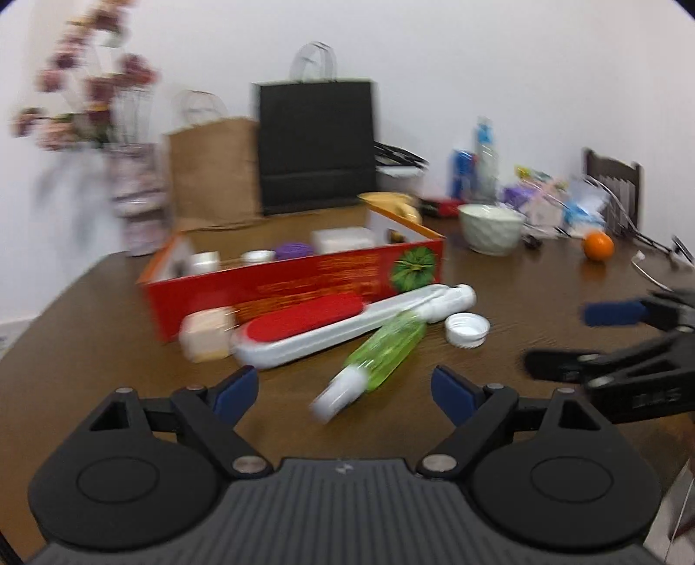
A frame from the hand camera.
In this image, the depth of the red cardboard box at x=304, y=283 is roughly 32.3 centimetres.
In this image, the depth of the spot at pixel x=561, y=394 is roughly 8.3 centimetres.
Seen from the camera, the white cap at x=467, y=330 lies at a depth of 28.4 centimetres.
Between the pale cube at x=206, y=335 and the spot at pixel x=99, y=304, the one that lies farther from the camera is the spot at pixel x=99, y=304.
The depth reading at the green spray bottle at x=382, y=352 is 24.4 centimetres.
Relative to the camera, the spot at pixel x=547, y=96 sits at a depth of 75.6 centimetres.
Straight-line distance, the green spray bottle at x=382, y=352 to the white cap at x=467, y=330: 9.3 centimetres.
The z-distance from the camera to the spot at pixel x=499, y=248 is 49.1 centimetres.
